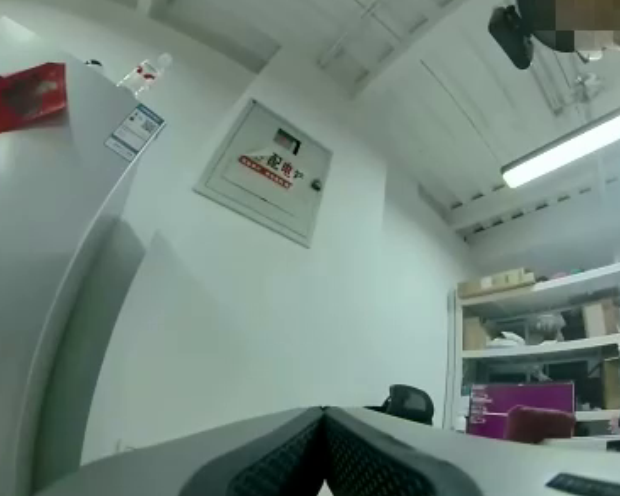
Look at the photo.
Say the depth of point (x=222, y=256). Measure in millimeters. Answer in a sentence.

The range from the camera to point (x=222, y=256) is 812 millimeters.

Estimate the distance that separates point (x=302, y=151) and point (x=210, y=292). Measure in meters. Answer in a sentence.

The real-world distance between point (x=302, y=151) and point (x=210, y=292) is approximately 0.762 meters.

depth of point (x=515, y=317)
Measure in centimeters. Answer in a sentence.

From the viewpoint of this photo, point (x=515, y=317) is 186.2 centimeters away.

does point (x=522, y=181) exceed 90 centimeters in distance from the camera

yes

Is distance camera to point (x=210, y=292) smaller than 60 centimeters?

no

